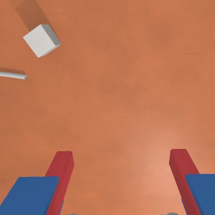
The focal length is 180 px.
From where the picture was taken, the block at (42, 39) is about 0.218 metres away.
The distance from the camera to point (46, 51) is 0.223 metres.
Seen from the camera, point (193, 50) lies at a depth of 0.238 metres.
